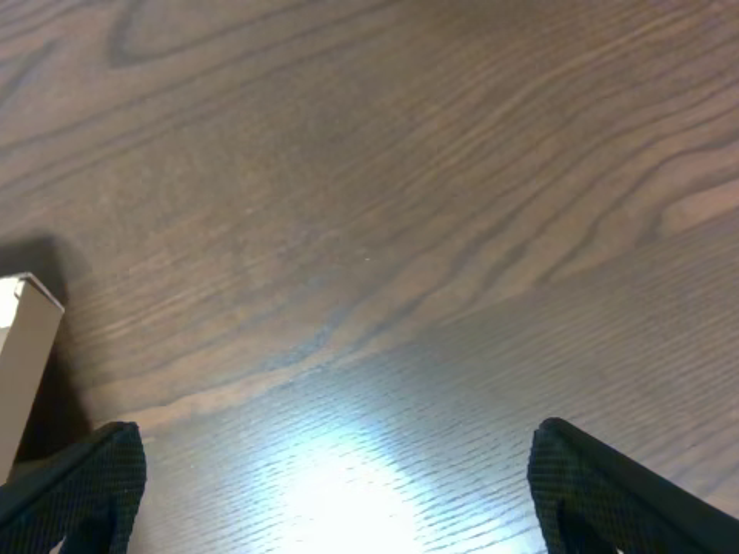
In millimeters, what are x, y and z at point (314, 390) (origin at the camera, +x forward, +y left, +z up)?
(340, 38, -77)

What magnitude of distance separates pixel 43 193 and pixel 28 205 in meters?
0.015

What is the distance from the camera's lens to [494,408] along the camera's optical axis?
0.334m

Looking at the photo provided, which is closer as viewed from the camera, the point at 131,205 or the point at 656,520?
the point at 656,520

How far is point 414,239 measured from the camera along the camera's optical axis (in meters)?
0.330

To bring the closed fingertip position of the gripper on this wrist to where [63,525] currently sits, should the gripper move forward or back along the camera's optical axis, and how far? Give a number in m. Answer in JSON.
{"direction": "back", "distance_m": 0.027}

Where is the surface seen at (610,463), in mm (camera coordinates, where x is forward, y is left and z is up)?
(75, -35, -27)

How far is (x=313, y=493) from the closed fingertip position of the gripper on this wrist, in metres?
0.277

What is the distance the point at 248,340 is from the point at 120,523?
0.850ft

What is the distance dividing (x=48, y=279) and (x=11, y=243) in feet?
0.126

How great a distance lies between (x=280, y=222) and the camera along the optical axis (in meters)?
0.334

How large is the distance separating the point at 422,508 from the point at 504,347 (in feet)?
0.404

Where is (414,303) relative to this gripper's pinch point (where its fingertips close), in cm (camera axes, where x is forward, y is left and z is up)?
(23.8, -3.6, 1.7)

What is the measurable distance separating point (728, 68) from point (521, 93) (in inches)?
4.79

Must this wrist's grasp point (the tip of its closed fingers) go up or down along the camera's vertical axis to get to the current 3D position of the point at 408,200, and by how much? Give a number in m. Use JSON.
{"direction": "up", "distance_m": 0.084}

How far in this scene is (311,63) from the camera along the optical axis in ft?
1.070

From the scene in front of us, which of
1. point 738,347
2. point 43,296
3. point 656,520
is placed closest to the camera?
point 656,520

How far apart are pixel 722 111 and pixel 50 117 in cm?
44.2

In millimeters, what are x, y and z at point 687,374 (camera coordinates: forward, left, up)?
(327, -199, -62)

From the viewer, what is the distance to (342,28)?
32.4cm

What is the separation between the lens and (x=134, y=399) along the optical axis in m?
0.347

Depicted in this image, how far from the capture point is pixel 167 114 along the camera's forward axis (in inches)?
13.12

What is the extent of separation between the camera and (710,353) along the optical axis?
32.5 cm

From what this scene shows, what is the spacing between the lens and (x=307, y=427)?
34.2 centimetres

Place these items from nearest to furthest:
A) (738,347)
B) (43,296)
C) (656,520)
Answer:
(656,520)
(43,296)
(738,347)
